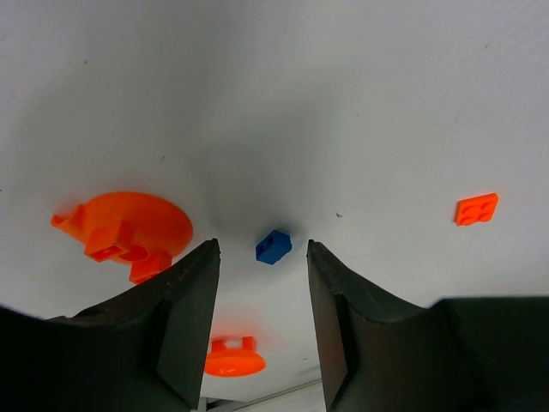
If the camera had to face away from the orange-red lego seen at (475,209), which way would it rotate, right or left?
left

If a divider were set up midway between the tiny blue plastic brick seen at (275,245) and the orange-red lego seen at (475,209), which compartment would the orange-red lego seen at (475,209) end up in, from the camera's view: left or right?
right

